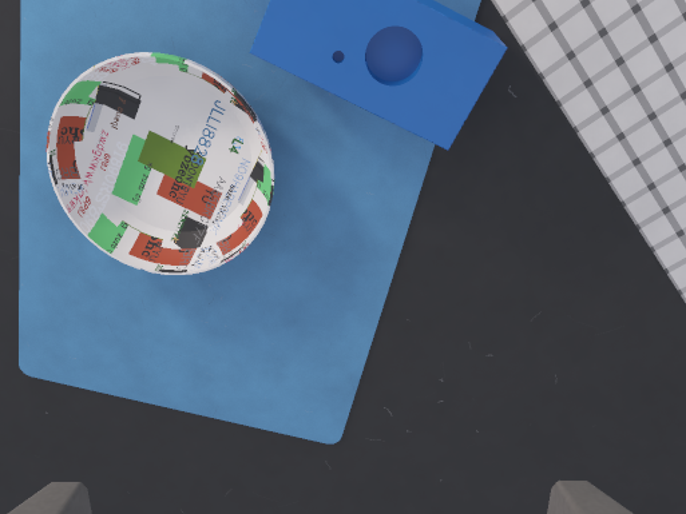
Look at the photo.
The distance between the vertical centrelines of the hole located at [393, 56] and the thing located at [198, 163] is 17 cm.
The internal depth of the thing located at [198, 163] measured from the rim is 3 cm.
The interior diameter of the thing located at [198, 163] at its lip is 15 cm.
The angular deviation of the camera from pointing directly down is 26°.
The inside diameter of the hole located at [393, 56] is 3 cm.
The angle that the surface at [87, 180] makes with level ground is 45°.
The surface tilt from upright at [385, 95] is 90°.
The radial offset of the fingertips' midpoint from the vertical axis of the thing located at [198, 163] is 15 cm.
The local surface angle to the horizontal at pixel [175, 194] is 0°.
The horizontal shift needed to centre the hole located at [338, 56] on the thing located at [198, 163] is 14 cm.
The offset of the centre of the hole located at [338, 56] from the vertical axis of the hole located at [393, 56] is 3 cm.
